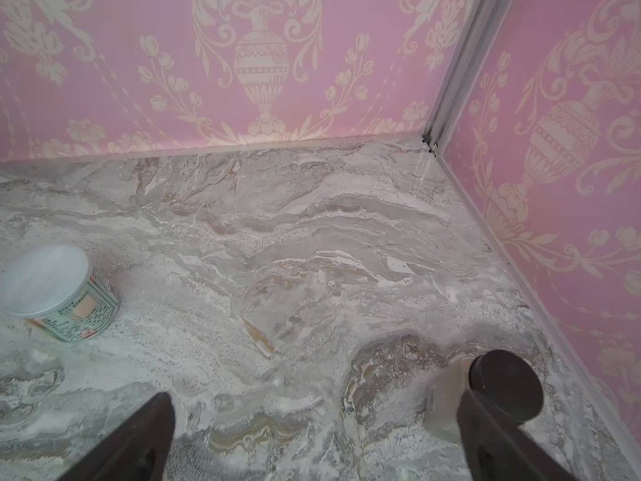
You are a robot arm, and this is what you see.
Estimate the camera's range to the spot at column 464, row 159.
a. 44.6 inches b. 21.3 inches

b. 21.3 inches

camera to the dark-lidded jar at column 504, row 383 distance pls
a. 15.3 inches b. 29.8 inches c. 7.8 inches

c. 7.8 inches

What distance separates the spot at column 637, row 50 from the spot at column 444, row 201?
a. 31.4 inches b. 17.0 inches c. 58.2 inches d. 9.2 inches

d. 9.2 inches

What is the depth value of the spot at column 209, row 195?
a. 16.7 inches b. 27.7 inches

a. 16.7 inches

Which one is less deep in the scene, the spot at column 461, row 237 or the spot at column 272, row 272?
a. the spot at column 272, row 272 b. the spot at column 461, row 237

a. the spot at column 272, row 272

Report the point-to-point distance between the dark-lidded jar at column 504, row 383 and the spot at column 464, row 159.
a. 17.0 inches b. 25.2 inches c. 11.5 inches

a. 17.0 inches

